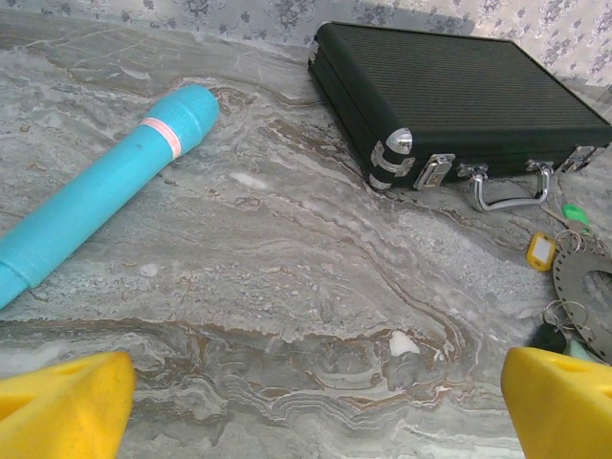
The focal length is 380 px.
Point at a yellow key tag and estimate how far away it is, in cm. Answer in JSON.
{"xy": [540, 252], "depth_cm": 34.8}
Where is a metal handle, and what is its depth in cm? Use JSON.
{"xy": [476, 172], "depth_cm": 35.4}
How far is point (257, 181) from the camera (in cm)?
32.4
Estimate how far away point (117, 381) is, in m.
0.087
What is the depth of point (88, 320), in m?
0.221
